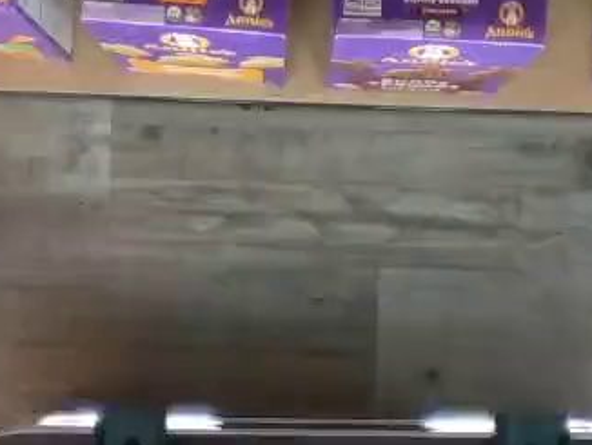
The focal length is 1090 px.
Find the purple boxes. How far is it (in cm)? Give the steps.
Position in the image: (186, 17)
Edge pixels: (84, 6), (286, 24)
Span in pixels = √((286 - 84)² + (24 - 6)²) = 203 px
True span ≈ 13.7 cm
Distance from the camera = focal length · true span / span in pixels = 1090 · 13.7 / 203 = 73.6 cm
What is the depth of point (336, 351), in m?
1.02
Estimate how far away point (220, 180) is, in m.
1.02
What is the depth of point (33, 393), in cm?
102.8
